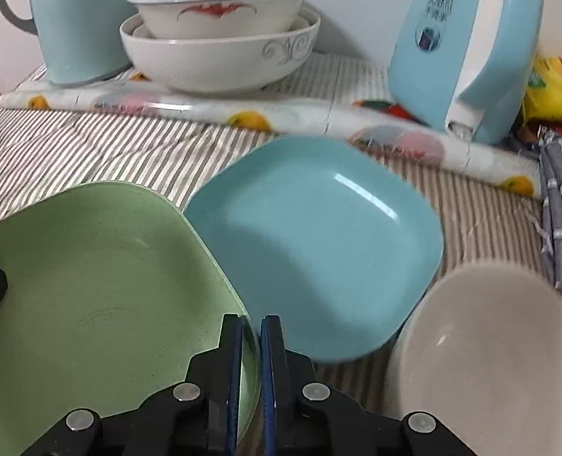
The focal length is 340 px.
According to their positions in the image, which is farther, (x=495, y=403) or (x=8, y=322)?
(x=495, y=403)

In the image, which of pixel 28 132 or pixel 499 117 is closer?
pixel 499 117

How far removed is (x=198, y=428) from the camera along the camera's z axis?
0.222 feet

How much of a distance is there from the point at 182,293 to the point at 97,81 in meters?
0.32

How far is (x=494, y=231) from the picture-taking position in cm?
24.2

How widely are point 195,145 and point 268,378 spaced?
22.6 centimetres

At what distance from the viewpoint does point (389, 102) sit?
33.1 cm

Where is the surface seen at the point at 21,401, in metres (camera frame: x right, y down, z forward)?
(-0.135, 0.092, 0.124)

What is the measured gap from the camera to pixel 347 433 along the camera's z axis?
6.3 centimetres

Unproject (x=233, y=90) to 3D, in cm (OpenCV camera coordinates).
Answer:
(-3.9, -12.0, 27.7)

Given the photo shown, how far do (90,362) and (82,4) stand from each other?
35.0 centimetres

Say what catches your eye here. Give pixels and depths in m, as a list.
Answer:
- blue square plate (317, 244): 0.220 m
- blue kettle (472, 33): 0.214 m
- white bowl (494, 382): 0.172 m
- green square plate (89, 305): 0.153 m

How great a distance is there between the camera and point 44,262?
0.15 meters

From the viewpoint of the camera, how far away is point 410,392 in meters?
0.12

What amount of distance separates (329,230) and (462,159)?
137mm

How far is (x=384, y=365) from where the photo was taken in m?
0.18

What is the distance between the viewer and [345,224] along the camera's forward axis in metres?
0.23
